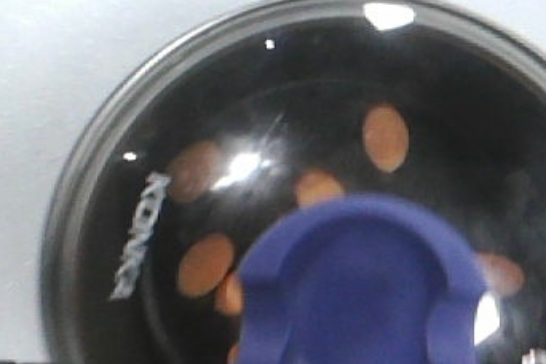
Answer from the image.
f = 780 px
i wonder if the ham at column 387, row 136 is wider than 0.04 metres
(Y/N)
N.
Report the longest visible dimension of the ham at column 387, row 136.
0.03 metres.
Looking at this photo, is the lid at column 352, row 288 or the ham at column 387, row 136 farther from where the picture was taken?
The ham.
